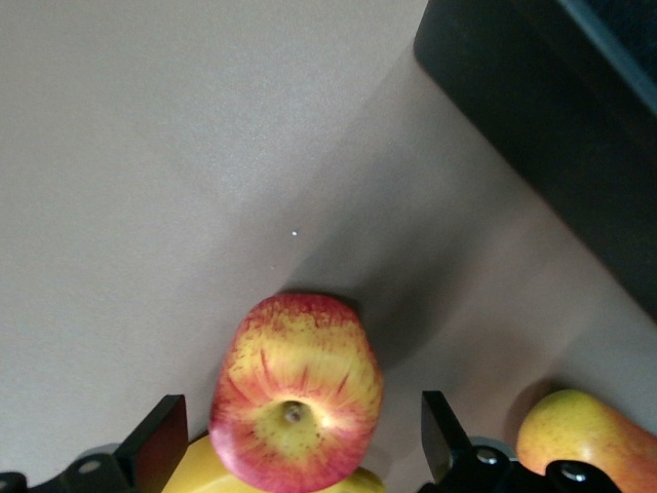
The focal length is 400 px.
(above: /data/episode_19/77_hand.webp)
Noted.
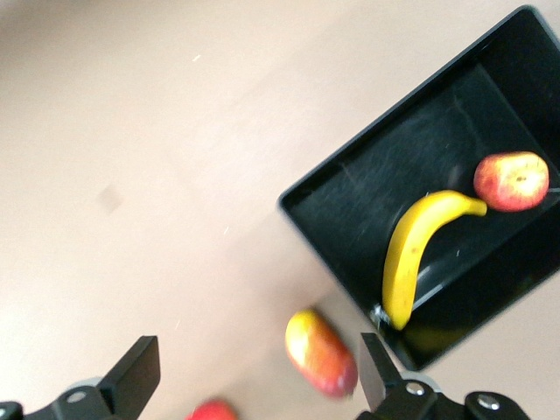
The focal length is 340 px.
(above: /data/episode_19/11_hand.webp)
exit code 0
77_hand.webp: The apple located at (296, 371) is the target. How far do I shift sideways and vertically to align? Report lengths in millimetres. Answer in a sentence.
Move 2 millimetres left and 23 millimetres up.
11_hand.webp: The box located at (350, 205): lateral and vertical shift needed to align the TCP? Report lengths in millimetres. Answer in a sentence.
Jog 99 millimetres right and 49 millimetres up.
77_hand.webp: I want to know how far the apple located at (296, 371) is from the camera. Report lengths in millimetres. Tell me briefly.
Somewhere near 138 millimetres.
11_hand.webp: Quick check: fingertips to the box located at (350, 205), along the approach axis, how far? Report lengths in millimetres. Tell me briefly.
287 millimetres.
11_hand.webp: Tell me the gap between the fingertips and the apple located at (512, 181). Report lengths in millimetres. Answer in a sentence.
The gap is 359 millimetres.
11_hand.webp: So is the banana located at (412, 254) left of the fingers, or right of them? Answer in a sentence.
It's right for the banana located at (412, 254).
